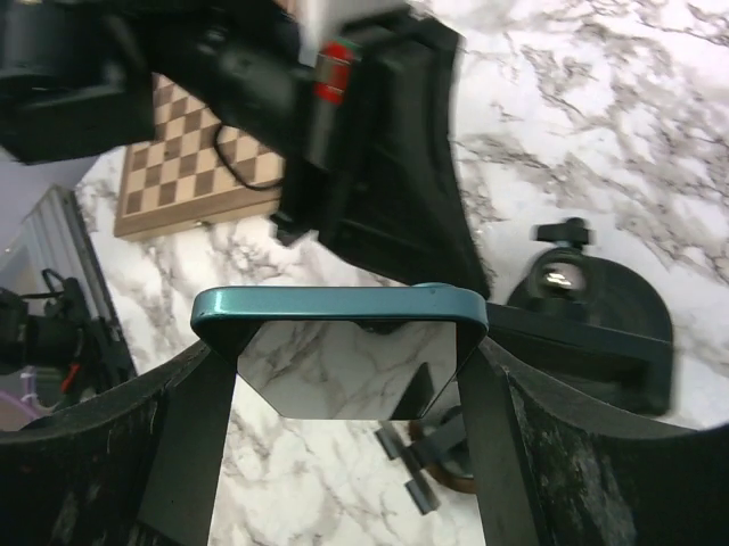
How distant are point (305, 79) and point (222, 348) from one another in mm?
97

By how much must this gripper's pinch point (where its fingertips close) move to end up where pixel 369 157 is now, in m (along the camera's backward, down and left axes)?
(-0.027, -0.066, -0.007)

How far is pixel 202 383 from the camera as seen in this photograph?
0.363 ft

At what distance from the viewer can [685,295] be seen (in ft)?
0.988

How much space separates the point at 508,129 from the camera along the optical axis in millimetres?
387

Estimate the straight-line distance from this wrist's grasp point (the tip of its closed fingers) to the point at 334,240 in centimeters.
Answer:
6.8

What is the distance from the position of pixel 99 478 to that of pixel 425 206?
5.67 inches

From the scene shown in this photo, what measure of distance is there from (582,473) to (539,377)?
37mm

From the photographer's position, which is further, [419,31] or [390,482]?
[390,482]

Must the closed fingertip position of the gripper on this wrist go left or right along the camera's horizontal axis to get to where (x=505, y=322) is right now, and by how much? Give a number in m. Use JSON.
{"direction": "right", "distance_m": 0.058}

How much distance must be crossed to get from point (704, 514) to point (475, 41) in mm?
457

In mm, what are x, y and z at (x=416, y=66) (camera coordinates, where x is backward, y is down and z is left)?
(-154, -73, -17)

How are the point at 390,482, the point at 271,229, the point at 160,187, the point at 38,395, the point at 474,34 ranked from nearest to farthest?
the point at 390,482 → the point at 474,34 → the point at 271,229 → the point at 160,187 → the point at 38,395

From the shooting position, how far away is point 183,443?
10.0 cm

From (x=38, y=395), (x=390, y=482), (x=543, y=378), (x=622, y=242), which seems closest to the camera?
(x=543, y=378)

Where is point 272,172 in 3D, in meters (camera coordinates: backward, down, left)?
(-0.468, -0.108, 0.099)

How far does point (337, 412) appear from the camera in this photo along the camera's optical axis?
6.89 inches

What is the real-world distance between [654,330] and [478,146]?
0.668ft

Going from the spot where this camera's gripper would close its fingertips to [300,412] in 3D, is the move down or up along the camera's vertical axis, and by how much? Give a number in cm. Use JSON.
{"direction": "down", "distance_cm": 3.4}

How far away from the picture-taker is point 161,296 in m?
0.542

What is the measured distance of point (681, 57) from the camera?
33.7 cm

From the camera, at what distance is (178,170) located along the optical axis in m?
0.542

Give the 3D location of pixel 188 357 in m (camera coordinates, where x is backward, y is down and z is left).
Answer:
(-0.112, 0.021, 0.045)

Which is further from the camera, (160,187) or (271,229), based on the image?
(160,187)

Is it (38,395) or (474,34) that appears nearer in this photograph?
(474,34)

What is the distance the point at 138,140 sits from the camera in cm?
21.7

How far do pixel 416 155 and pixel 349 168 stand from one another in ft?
0.088
